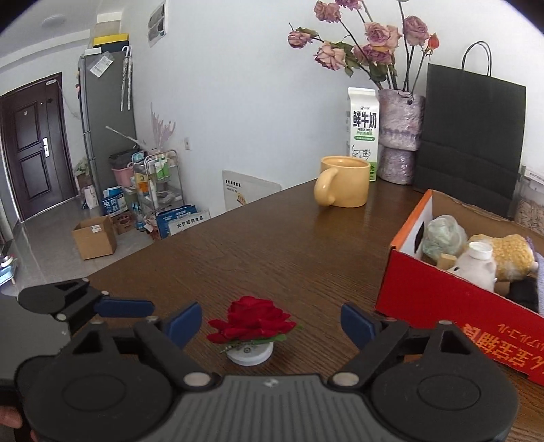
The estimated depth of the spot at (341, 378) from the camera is 0.05 m.
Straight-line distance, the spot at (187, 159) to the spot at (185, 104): 0.37 m.
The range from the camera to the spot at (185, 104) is 1.31 m.
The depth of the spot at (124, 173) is 1.90 m.
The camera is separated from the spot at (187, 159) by 1.53 m.
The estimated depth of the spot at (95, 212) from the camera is 2.41 m.
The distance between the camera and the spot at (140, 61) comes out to 1.59 m.
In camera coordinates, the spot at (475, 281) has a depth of 0.18 m.
